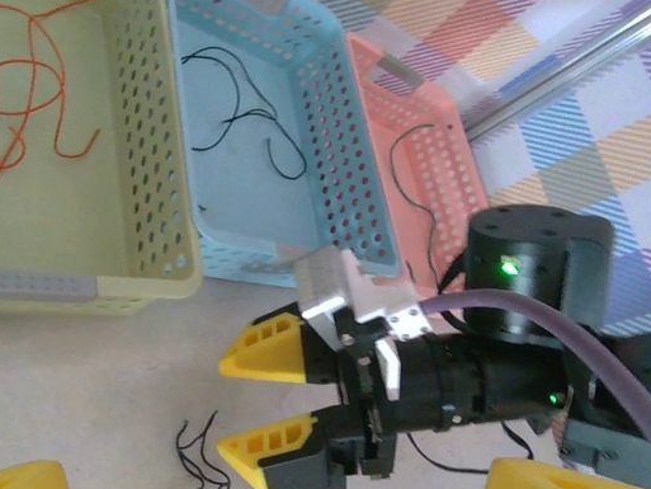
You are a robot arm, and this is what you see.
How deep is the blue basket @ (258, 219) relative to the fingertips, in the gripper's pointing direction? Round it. 15 in in the pointing direction.
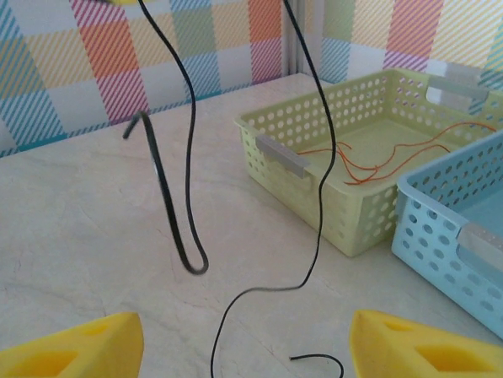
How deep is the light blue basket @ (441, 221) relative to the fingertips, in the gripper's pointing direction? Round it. 6 in in the pointing direction.
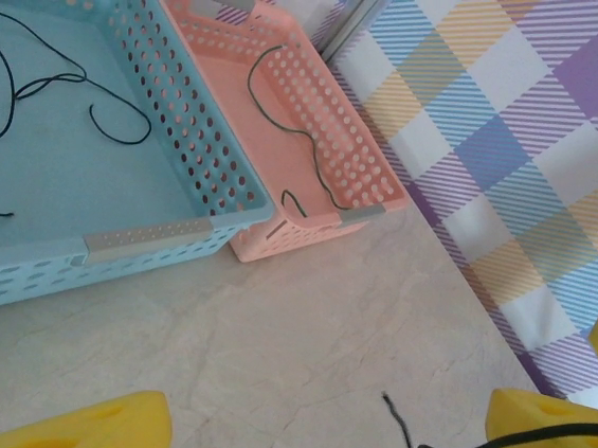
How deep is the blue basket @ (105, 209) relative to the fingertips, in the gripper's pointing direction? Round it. 9 in in the pointing direction.
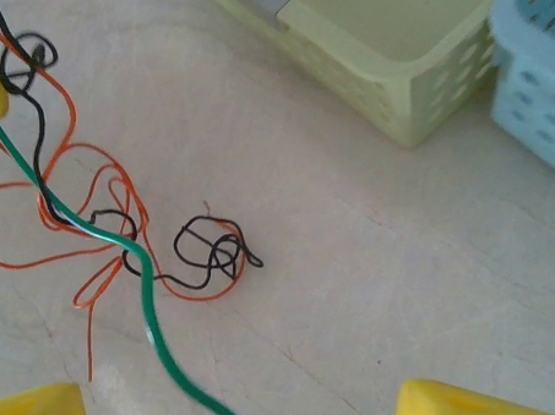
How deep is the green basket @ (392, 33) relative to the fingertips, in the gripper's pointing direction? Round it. 8 in in the pointing direction.
